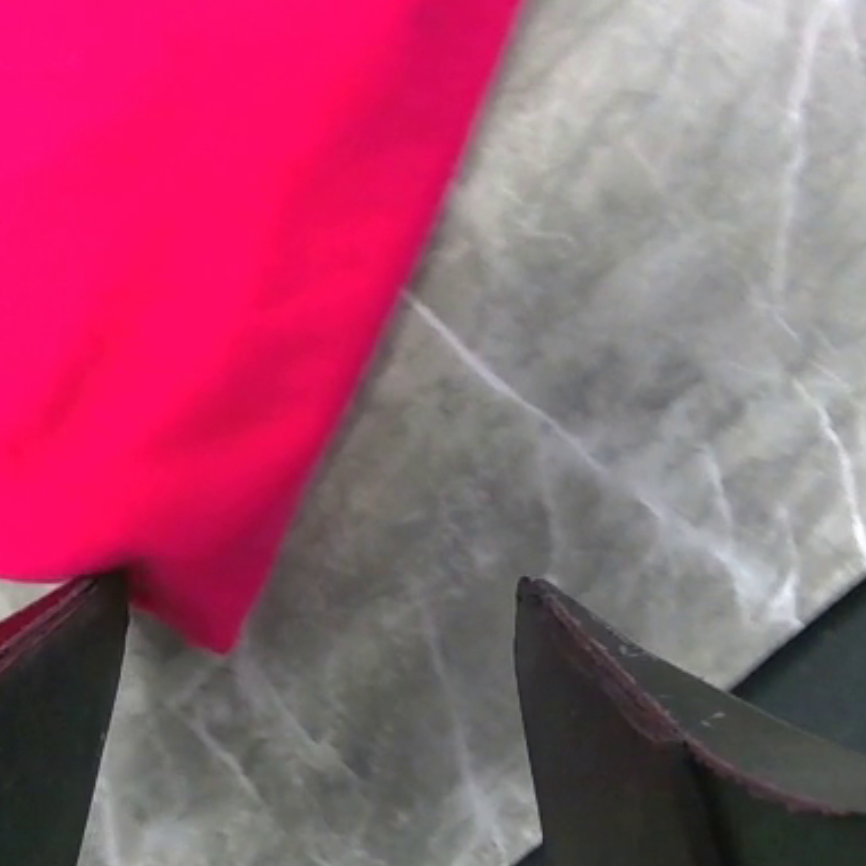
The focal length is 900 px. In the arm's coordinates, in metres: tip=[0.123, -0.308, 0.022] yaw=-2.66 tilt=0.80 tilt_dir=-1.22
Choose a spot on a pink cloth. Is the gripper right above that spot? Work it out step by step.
Pink cloth: pixel (26, 233)
Where the gripper would land: (313, 581)
Offset right in the picture ~ -0.046 m
Offset up in the picture ~ 0.058 m
Picture right, in the arm's axes = (cos(yaw), sin(yaw)) = (cos(-2.66), sin(-2.66)) = (-0.886, -0.463)
Picture up, in the arm's axes = (-sin(yaw), cos(yaw)) = (0.463, -0.886)
Move = offset right * picture right + offset up * picture up = -0.046 * (-0.886, -0.463) + 0.058 * (0.463, -0.886) = (0.068, -0.030) m
Goal = tip + move = (0.123, -0.308) + (0.068, -0.030) = (0.191, -0.338) m
Distance to move = sqrt(0.068**2 + (-0.030)**2) = 0.074 m
Lined up (within 0.02 m)? 0.074 >= 0.02, so no
